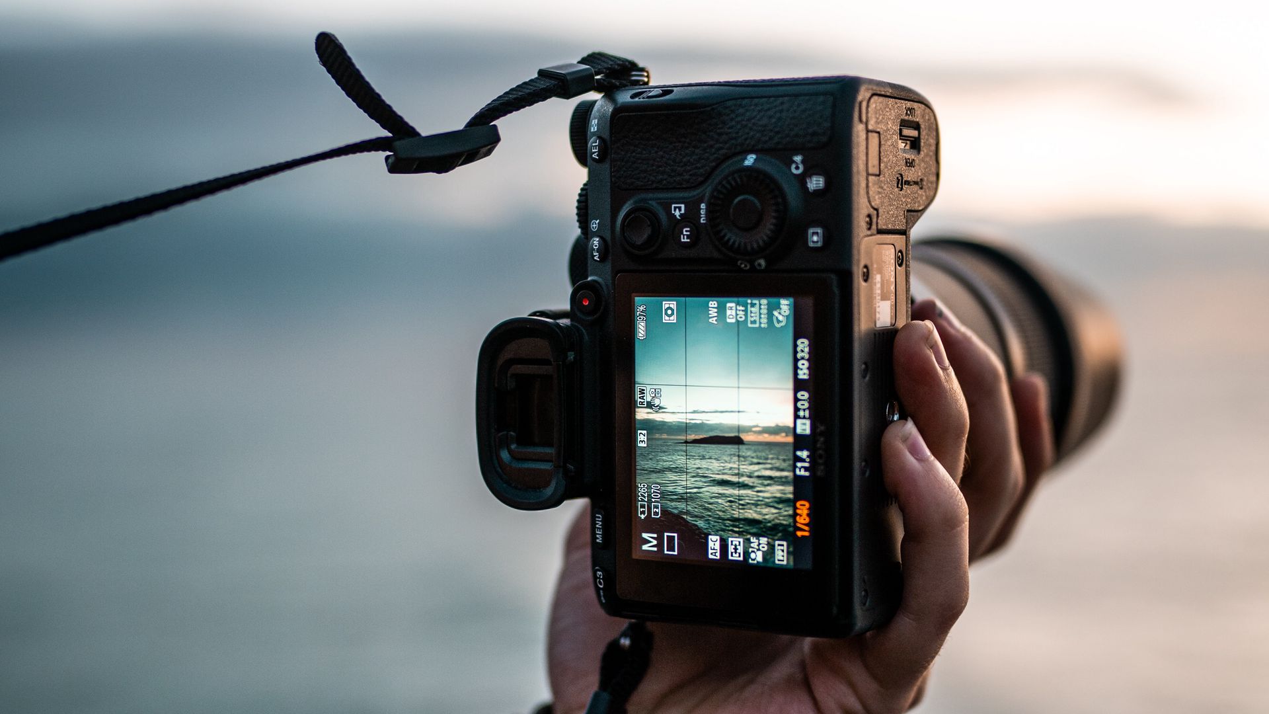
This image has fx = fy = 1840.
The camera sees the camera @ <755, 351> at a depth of 399mm.
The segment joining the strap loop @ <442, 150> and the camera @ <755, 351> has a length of 81mm.
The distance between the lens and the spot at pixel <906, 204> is 412mm.
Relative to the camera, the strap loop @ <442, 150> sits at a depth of 403mm.
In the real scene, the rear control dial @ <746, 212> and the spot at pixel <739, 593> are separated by 83mm, point to point.
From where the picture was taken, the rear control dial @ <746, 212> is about 399mm away.
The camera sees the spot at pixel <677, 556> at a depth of 413mm.
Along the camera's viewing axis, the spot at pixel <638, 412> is 412mm out.
